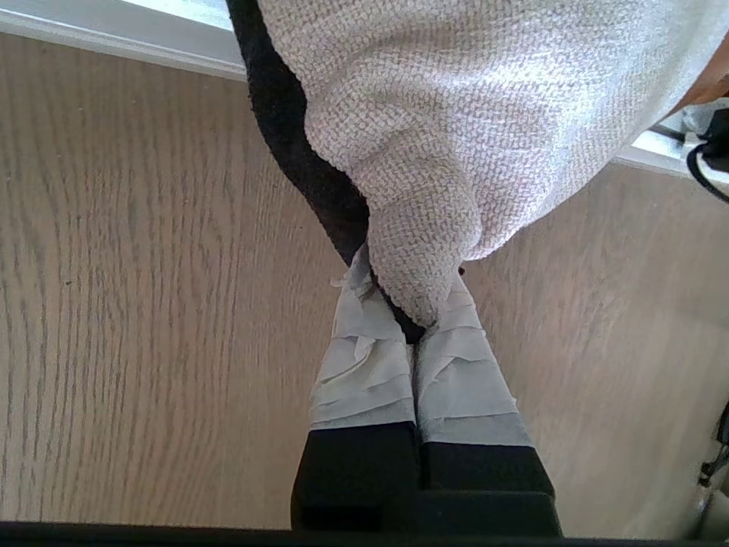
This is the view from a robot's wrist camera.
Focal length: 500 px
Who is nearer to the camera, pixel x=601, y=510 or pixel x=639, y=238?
pixel x=639, y=238
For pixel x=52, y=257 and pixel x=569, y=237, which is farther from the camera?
pixel x=569, y=237
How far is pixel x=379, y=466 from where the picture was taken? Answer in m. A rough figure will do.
0.08 meters
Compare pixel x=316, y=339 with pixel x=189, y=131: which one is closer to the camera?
pixel x=189, y=131
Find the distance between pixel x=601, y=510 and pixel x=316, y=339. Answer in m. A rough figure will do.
0.90 meters
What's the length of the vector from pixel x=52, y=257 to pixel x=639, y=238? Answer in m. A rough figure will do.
0.77 meters
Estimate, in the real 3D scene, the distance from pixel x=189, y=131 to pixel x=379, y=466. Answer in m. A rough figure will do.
0.25 meters
